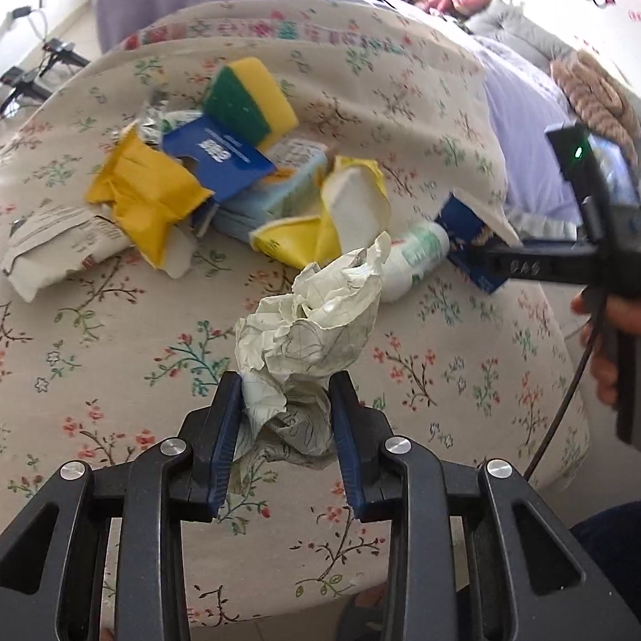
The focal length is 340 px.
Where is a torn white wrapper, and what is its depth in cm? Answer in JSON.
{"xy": [302, 337], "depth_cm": 10.4}
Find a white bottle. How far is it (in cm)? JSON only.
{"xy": [422, 247], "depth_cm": 24.8}
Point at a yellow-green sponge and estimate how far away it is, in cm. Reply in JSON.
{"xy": [246, 101], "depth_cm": 19.7}
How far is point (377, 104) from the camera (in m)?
0.309
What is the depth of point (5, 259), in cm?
16.7
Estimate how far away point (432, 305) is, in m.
0.271
